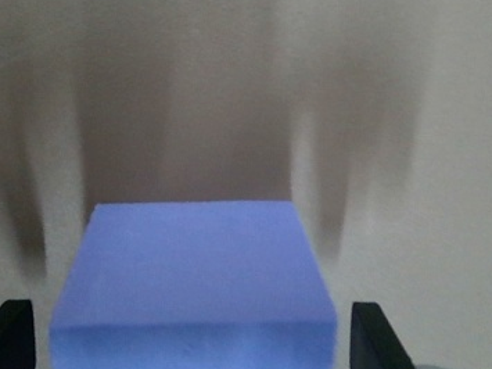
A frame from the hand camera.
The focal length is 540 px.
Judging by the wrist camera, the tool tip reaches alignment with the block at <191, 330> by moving up.
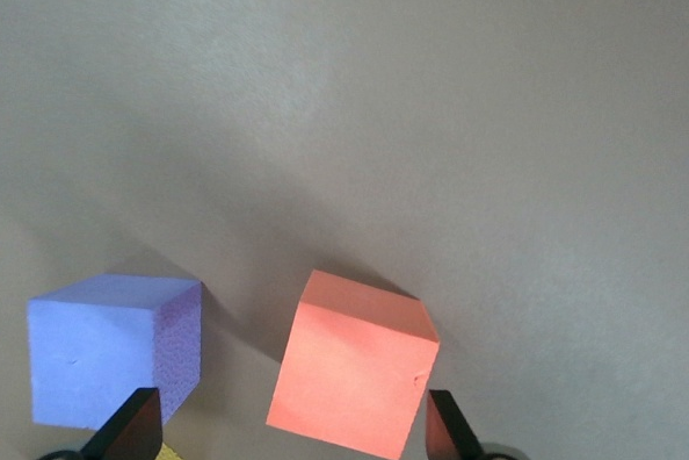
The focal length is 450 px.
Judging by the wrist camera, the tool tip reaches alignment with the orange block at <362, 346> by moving up.
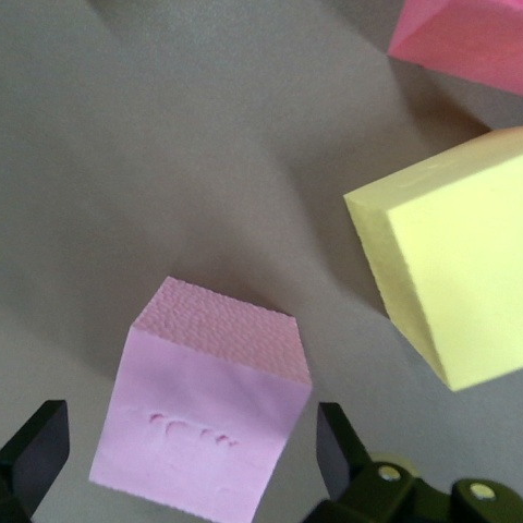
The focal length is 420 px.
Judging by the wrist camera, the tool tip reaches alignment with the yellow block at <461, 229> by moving up.
